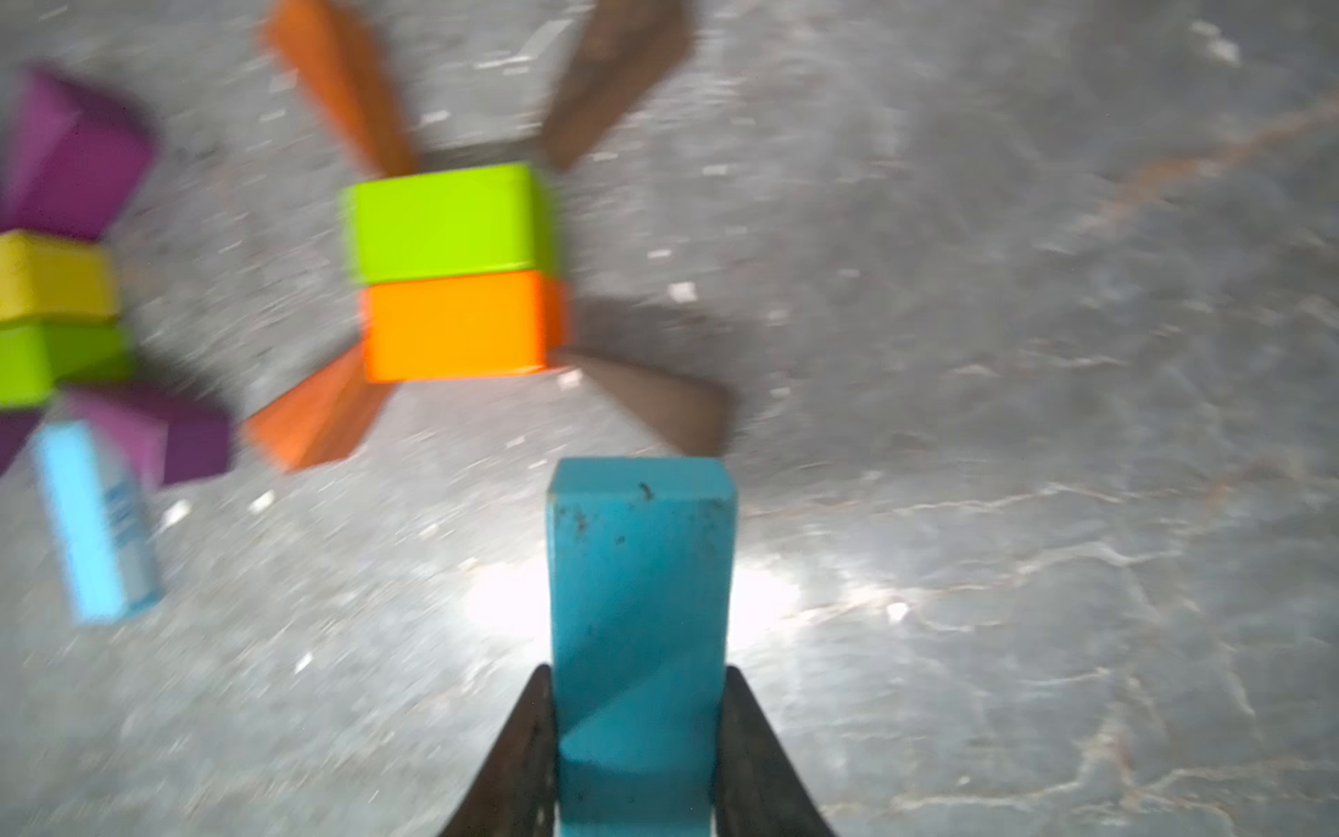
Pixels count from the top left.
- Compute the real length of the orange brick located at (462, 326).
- 68mm
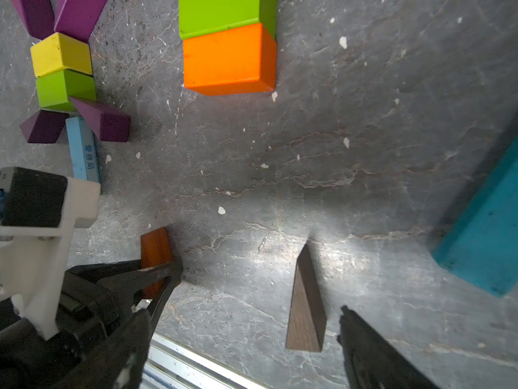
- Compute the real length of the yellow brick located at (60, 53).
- 62mm
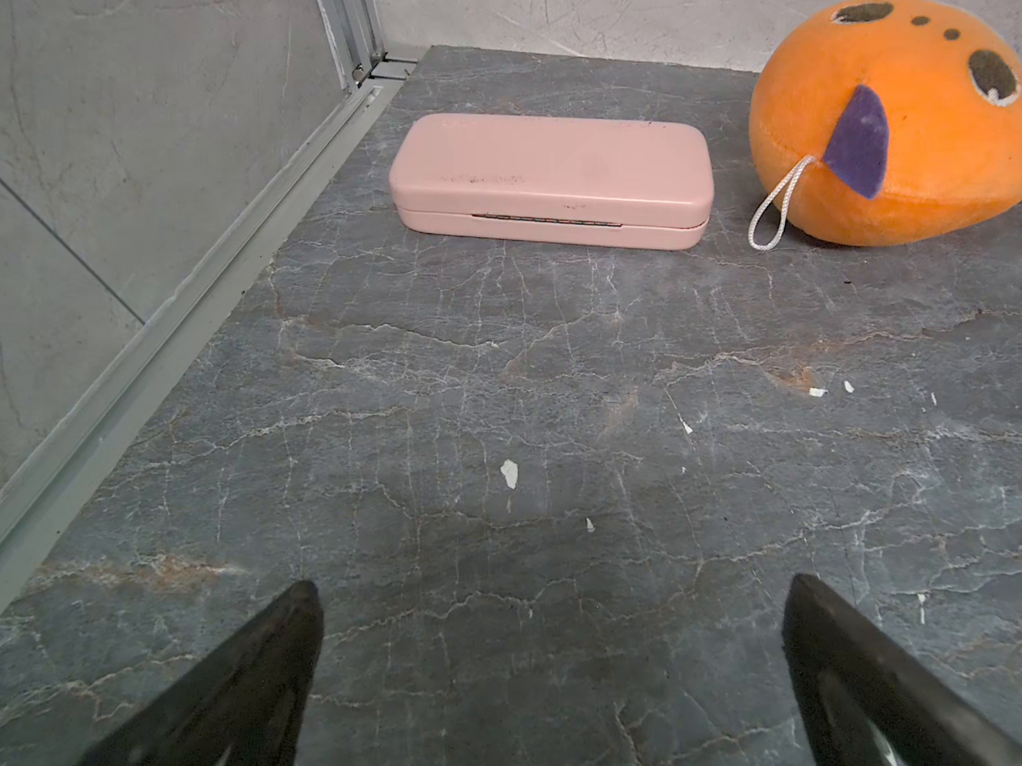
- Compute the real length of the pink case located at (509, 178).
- 156mm
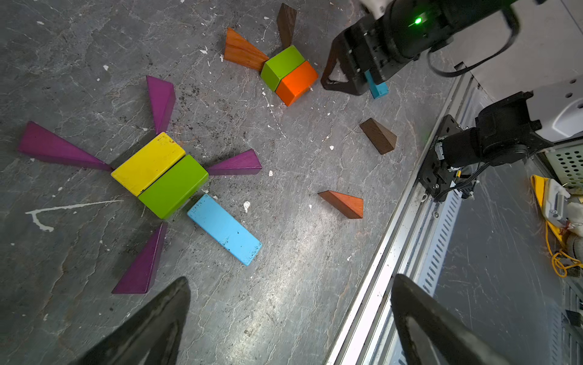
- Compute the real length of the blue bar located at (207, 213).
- 84mm
